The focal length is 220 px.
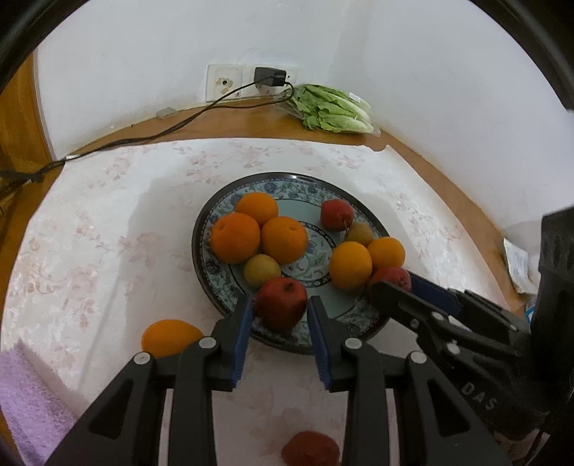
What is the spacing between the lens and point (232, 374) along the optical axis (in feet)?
0.219

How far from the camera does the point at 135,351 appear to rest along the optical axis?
0.108 m

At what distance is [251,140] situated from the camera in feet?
0.985

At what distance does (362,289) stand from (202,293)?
0.124 meters

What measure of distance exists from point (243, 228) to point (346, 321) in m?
0.097

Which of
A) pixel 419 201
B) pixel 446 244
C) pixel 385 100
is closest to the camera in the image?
pixel 446 244

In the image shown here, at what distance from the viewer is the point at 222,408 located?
0.102 meters

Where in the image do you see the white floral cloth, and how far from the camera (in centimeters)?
[89,232], 15.0 centimeters

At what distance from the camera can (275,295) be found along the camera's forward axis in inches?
4.69

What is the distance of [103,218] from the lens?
0.163m

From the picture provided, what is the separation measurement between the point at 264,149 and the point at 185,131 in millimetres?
138

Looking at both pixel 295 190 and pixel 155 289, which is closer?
pixel 155 289

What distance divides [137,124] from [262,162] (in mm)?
276

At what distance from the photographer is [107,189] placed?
0.187 metres

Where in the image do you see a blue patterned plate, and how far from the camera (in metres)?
(207, 218), 0.168 metres

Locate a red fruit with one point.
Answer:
[310, 450]

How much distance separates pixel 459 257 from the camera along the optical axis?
9.43 inches

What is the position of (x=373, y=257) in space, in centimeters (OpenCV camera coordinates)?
(7.4, 1.0, 16.0)

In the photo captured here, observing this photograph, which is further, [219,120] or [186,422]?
[219,120]

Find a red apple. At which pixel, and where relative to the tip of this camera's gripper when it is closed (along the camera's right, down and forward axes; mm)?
[336,215], offset (50, -60, 54)

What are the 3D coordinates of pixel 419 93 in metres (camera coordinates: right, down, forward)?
(0.375, -0.401, 0.389)
